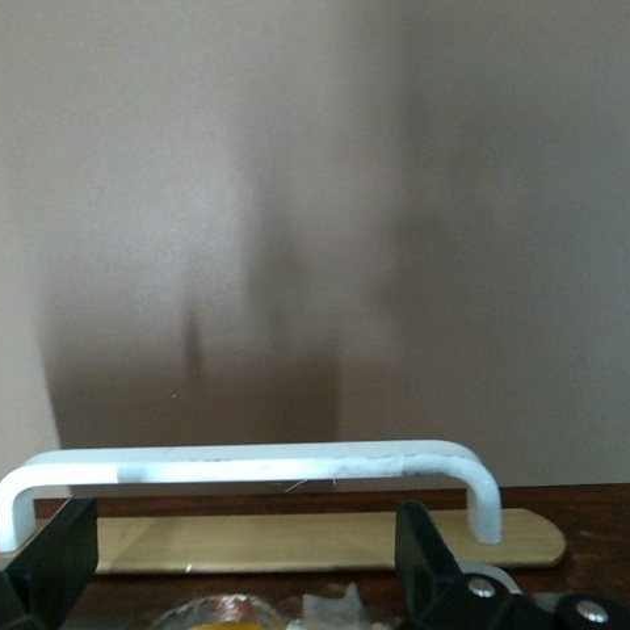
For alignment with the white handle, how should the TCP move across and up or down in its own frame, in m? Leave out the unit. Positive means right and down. [+0.051, -0.019]
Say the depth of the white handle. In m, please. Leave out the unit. 0.159
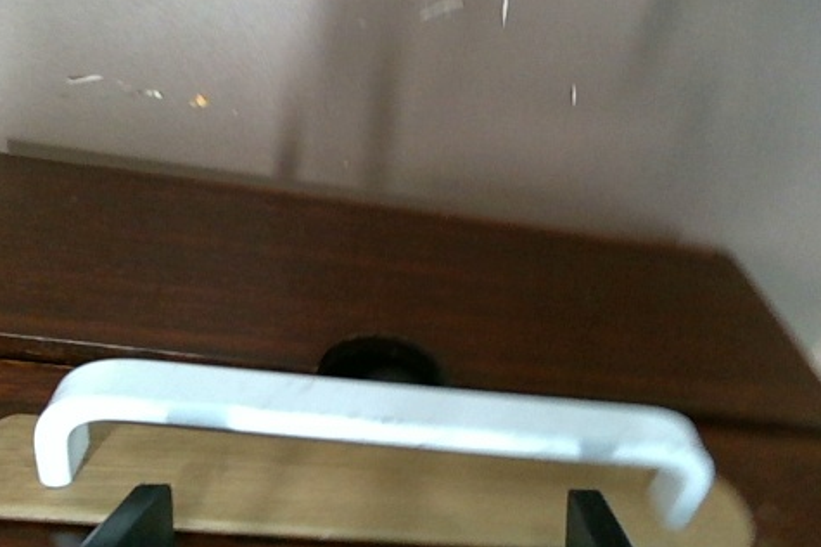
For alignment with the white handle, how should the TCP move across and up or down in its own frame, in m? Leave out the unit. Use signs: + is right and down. [-0.057, -0.033]
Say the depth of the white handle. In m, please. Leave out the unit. 0.147
